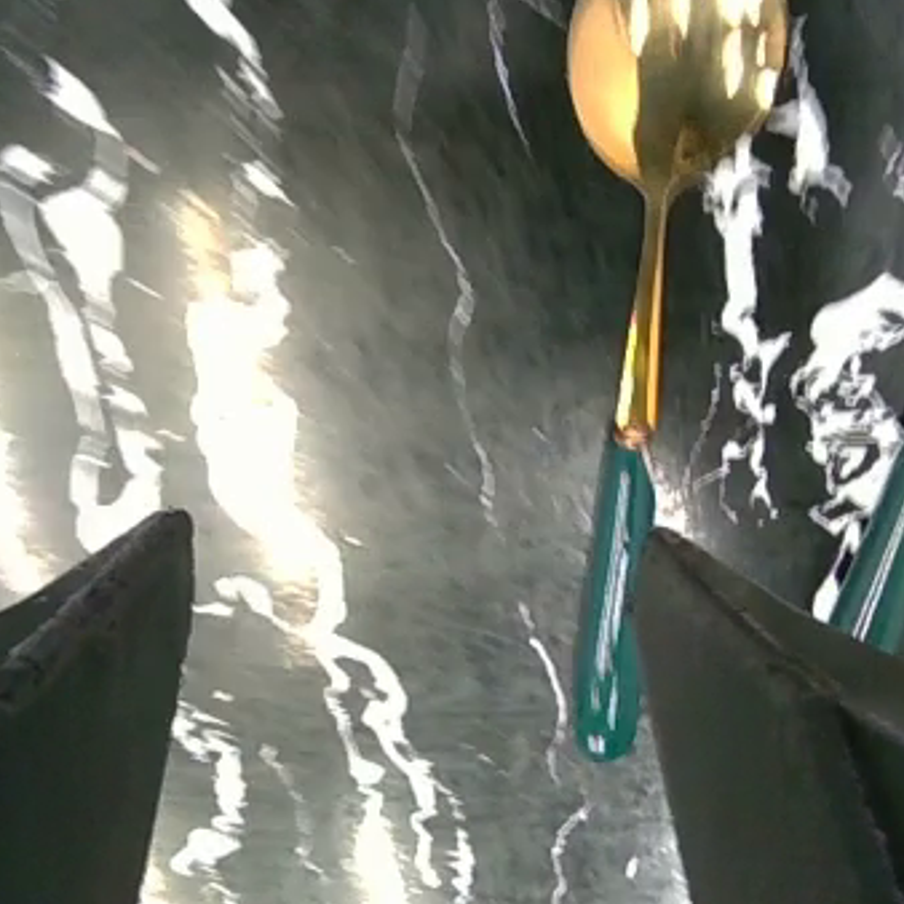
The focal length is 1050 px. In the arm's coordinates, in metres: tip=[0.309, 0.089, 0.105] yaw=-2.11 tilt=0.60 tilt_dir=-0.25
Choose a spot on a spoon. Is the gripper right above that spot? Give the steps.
Spoon: at (678, 36)
Spot straight below the gripper: (485, 377)
Offset right in the image ~ 0.037 m
Offset up in the image ~ 0.071 m
Image right, in the arm's axes = (cos(yaw), sin(yaw)) = (cos(-2.11), sin(-2.11)) = (-0.513, -0.858)
Image up, in the arm's axes = (-sin(yaw), cos(yaw)) = (0.858, -0.513)
Move = offset right * image right + offset up * image up = 0.037 * (-0.513, -0.858) + 0.071 * (0.858, -0.513) = (0.042, -0.068) m
Goal = tip + move = (0.309, 0.089) + (0.042, -0.068) = (0.351, 0.021) m
Length of the move = sqrt(0.042**2 + (-0.068)**2) = 0.080 m
Lined up (within 0.02 m)? 0.080 >= 0.02, so no
